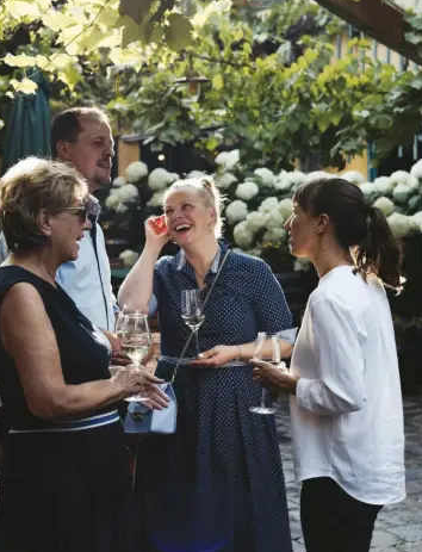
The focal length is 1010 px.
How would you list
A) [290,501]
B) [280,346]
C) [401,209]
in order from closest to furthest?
[280,346] < [290,501] < [401,209]

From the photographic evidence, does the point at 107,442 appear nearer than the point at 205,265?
Yes

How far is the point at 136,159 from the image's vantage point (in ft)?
67.2

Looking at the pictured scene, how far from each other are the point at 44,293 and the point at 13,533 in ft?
2.23

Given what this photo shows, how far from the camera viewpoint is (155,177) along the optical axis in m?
10.9

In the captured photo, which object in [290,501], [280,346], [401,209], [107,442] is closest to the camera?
[107,442]

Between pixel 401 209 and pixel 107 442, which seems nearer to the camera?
pixel 107 442

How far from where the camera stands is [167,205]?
3803 millimetres

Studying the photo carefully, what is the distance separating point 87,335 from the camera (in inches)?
113

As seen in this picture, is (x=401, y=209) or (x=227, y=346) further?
(x=401, y=209)

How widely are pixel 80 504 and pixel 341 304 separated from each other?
95 cm

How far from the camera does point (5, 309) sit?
2687 mm

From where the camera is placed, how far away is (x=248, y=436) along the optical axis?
3.66m

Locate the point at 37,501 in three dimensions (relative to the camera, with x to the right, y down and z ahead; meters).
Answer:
(-0.48, 0.63, 2.77)

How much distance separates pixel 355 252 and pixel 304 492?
0.76 metres

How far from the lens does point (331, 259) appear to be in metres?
3.17

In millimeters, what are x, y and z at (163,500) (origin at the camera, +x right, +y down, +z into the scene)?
(-174, 829, 3715)

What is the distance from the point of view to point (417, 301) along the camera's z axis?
34.2ft

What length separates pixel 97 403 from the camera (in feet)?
9.01

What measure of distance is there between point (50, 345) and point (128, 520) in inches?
25.7

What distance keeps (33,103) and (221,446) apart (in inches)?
230

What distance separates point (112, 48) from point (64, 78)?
428mm

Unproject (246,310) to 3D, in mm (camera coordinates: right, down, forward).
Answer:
(131, 129, 3780)
